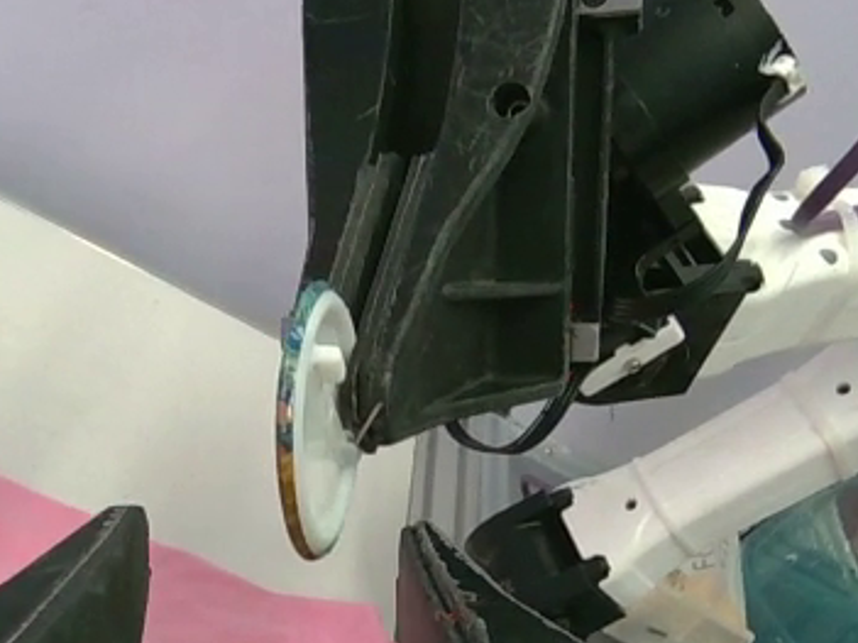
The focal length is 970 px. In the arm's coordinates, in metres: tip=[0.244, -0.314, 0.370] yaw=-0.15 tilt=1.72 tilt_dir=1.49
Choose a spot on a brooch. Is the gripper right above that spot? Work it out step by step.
Brooch: at (311, 429)
Where the gripper would land: (268, 537)
Offset right in the image ≈ -0.001 m
Offset up in the image ≈ 0.007 m
Image right, in the arm's axes = (cos(yaw), sin(yaw)) = (cos(-0.15), sin(-0.15)) = (0.989, -0.149)
Image up, in the arm's axes = (-sin(yaw), cos(yaw)) = (0.149, 0.989)
Move = offset right · image right + offset up · image up = -0.001 · (0.989, -0.149) + 0.007 · (0.149, 0.989) = (0.000, 0.007) m
New position = tip + move = (0.244, -0.314) + (0.000, 0.007) = (0.244, -0.307) m
Length of the move = √(0.000² + 0.007²) = 0.007 m
Lined up (within 0.02 m)? 0.007 < 0.02, so yes
